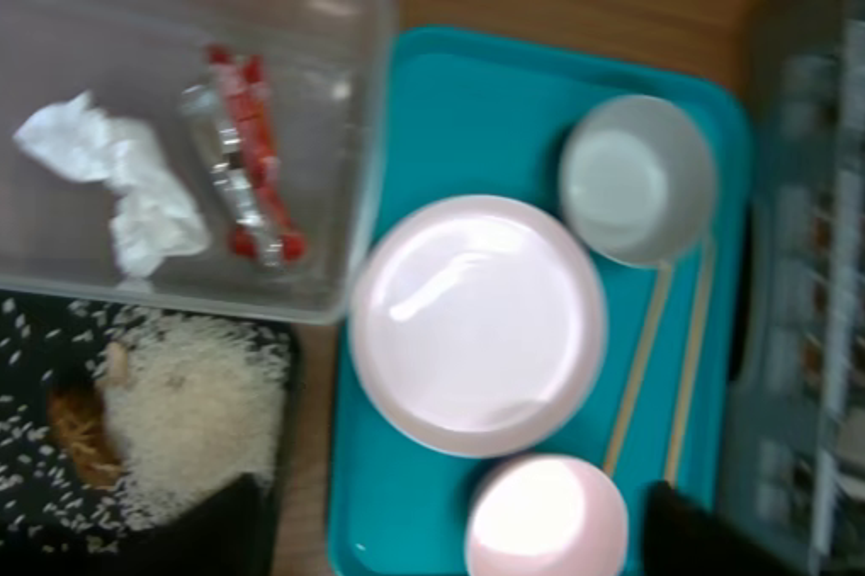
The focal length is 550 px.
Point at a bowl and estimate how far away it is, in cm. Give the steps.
Pixel: (636, 162)
Endpoints: (638, 96), (638, 265)
Size in pixels = 265 - 96 = 169 px
Physical size ≈ 11.9 cm
Distance = focal length · physical size / size in pixels = 550 · 11.9 / 169 = 38.7 cm
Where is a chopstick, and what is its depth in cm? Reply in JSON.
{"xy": [648, 338], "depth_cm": 44.3}
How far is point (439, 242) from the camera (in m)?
0.390
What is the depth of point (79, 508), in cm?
35.6
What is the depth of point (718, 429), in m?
0.449
